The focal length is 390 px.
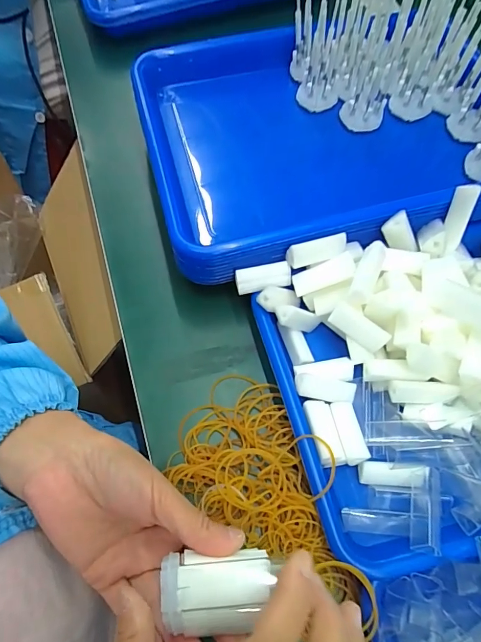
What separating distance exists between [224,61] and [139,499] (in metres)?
0.43

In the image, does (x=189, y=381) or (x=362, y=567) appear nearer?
(x=362, y=567)

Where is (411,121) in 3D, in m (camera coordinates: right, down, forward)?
(0.161, -0.183, 0.427)

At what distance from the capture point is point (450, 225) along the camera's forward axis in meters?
0.35

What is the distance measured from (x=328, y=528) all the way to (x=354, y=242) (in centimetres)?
23.2

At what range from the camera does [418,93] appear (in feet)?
1.39

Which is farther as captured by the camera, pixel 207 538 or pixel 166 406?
pixel 166 406

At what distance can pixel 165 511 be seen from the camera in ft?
0.64

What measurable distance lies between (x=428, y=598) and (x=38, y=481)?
26.0 cm

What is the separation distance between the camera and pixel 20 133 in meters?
0.96

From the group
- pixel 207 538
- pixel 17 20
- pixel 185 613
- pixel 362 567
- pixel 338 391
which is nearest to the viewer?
pixel 185 613

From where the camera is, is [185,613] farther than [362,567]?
No

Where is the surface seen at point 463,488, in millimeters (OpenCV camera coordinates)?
(157, 121, 274)

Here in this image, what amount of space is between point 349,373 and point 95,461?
208 millimetres

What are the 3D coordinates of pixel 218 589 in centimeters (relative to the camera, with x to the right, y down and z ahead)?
(-1.1, 13.0, 17.1)

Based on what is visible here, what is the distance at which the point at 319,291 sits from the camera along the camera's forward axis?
337 millimetres

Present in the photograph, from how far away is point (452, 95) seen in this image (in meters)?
0.42

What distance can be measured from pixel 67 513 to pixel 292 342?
0.697ft

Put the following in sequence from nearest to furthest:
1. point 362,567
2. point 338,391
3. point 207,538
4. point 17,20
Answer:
point 207,538 < point 362,567 < point 338,391 < point 17,20

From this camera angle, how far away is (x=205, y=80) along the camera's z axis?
0.45 m

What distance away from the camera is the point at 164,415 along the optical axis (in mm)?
329

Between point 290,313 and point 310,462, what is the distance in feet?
0.38

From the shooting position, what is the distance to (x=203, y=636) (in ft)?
0.57
